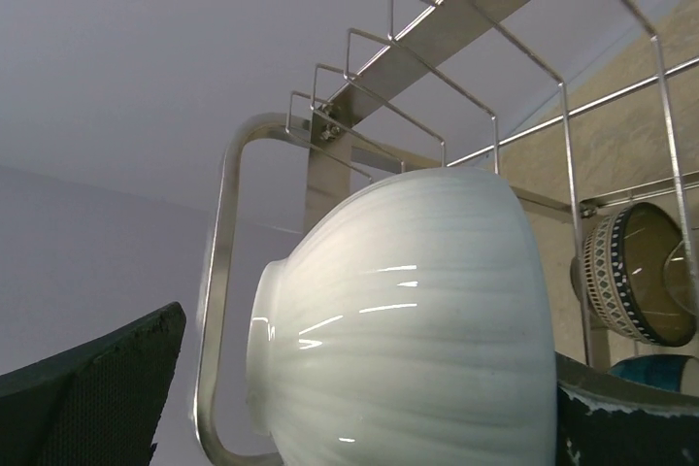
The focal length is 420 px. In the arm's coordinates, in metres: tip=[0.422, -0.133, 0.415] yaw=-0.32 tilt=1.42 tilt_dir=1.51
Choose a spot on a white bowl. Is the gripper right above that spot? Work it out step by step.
White bowl: pixel (403, 359)
Going straight down, the gripper lands at: (677, 365)
Error right in the picture ≈ 0.060 m (measured parallel to the ground, though from here the point appears left of the landing spot)
Error up in the picture ≈ -0.026 m
Picture right, in the arm's axes = (cos(yaw), sin(yaw)) = (cos(-0.32), sin(-0.32)) = (0.949, -0.315)
Picture up, in the arm's axes = (-sin(yaw), cos(yaw)) = (0.315, 0.949)
Move = error right × picture right + error up × picture up = 0.060 × (0.949, -0.315) + (-0.026) × (0.315, 0.949) = (0.049, -0.044) m
Goal = tip + move = (0.422, -0.133) + (0.049, -0.044) = (0.471, -0.177) m
Distance to move = √(0.049² + (-0.044)²) = 0.066 m
Lined up (within 0.02 m)? 0.066 ≥ 0.02, so no
